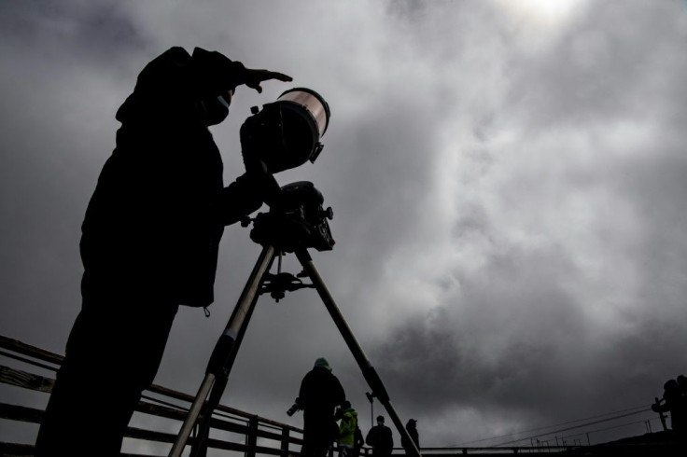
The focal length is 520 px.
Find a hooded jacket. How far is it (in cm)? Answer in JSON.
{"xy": [164, 187], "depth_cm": 189.3}
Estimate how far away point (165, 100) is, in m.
2.02
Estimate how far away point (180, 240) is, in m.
1.90
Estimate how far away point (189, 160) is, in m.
1.98
